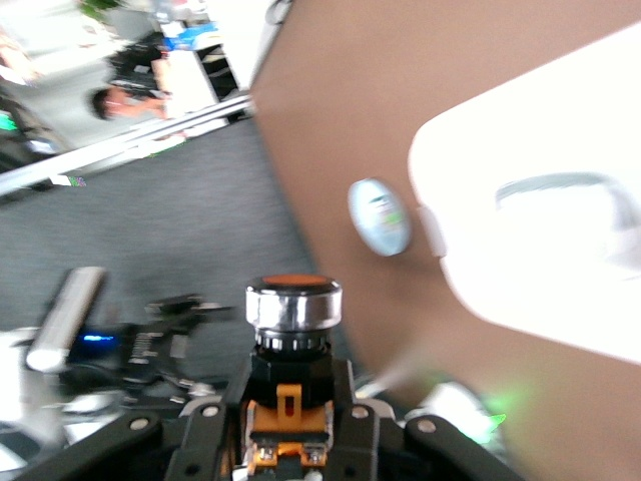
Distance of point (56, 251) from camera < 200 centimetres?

Yes.

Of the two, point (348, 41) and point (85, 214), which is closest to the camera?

Point (348, 41).

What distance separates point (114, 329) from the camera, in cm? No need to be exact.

~38 centimetres.

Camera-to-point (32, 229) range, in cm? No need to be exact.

~124 centimetres.

